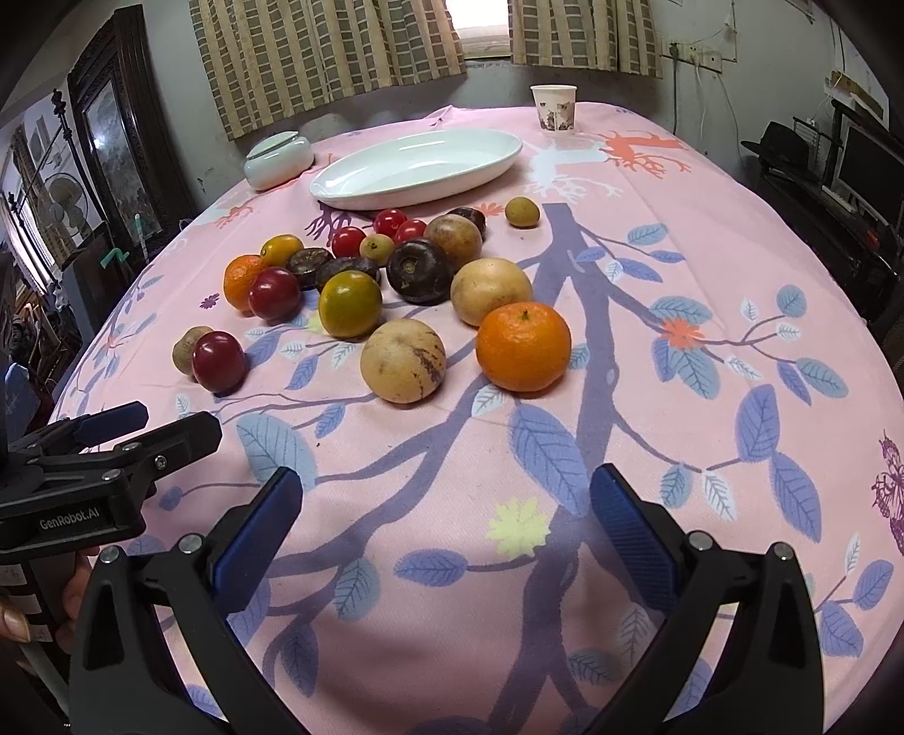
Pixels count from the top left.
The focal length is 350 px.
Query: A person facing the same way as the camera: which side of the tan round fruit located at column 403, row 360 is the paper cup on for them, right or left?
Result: right
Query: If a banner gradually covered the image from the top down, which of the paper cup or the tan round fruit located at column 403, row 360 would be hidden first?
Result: the paper cup
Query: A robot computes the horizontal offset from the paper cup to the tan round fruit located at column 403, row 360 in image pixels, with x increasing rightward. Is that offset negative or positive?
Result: negative
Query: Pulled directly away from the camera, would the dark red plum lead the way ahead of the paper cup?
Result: no
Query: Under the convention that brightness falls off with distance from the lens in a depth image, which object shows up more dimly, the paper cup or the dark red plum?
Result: the paper cup
